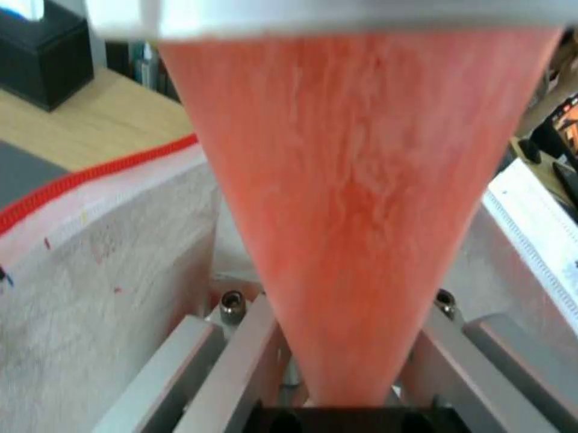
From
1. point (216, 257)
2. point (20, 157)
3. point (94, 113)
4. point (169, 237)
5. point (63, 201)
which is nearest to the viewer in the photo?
point (63, 201)

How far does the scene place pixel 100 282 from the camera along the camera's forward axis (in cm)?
19.9

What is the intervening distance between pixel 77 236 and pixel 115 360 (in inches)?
4.13

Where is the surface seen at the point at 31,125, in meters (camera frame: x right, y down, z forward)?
(-0.447, -0.122, 0.502)

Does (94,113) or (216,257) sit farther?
(94,113)

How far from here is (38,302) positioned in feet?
0.524

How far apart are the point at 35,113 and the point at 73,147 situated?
8.8cm

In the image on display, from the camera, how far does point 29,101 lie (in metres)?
0.519

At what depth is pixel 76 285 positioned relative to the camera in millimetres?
181

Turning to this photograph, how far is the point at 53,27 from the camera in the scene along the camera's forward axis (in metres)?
0.512

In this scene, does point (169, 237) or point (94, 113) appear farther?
point (94, 113)

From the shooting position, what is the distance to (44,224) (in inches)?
5.92

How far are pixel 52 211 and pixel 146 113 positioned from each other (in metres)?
0.522

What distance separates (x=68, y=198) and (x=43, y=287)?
0.040 m

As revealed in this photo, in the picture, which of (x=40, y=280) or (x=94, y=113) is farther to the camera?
(x=94, y=113)

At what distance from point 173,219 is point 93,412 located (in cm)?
12.4

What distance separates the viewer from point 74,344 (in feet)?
0.635

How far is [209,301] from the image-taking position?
1.177 ft

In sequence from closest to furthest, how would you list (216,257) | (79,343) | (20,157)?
1. (79,343)
2. (216,257)
3. (20,157)

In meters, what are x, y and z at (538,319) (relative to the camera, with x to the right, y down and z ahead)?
(0.176, 0.053, 0.203)

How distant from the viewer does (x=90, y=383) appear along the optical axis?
0.698ft

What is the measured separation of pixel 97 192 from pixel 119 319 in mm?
98

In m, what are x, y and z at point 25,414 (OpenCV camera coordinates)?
(-0.152, 0.084, 0.167)
